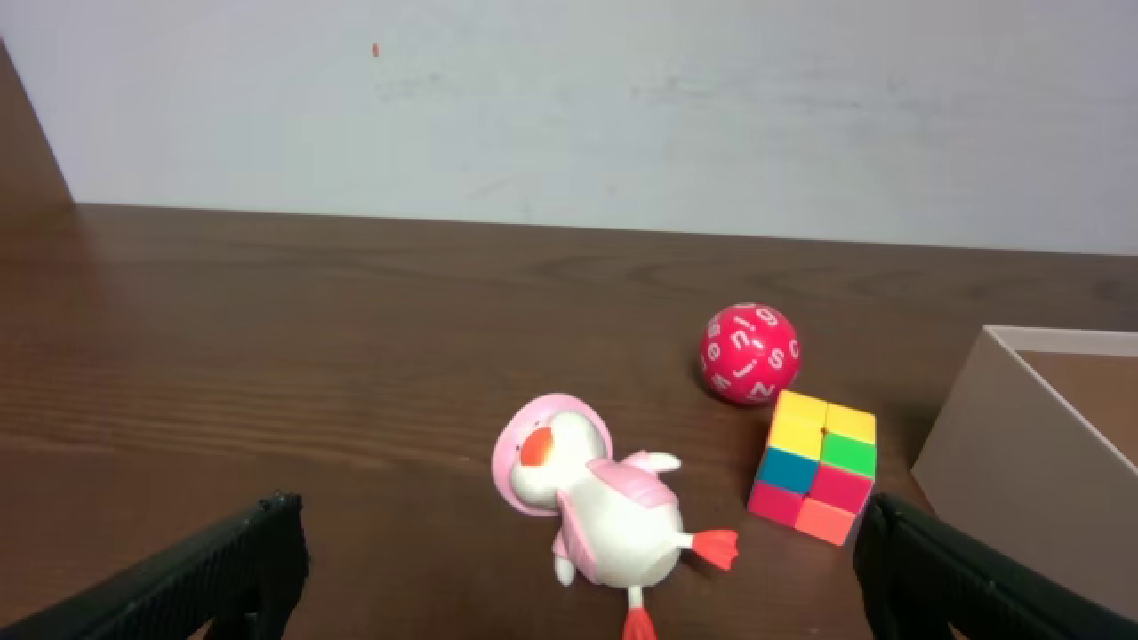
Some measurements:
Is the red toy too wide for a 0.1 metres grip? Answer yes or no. no
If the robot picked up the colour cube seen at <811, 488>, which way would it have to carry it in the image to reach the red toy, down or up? up
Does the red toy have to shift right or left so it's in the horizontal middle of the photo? left
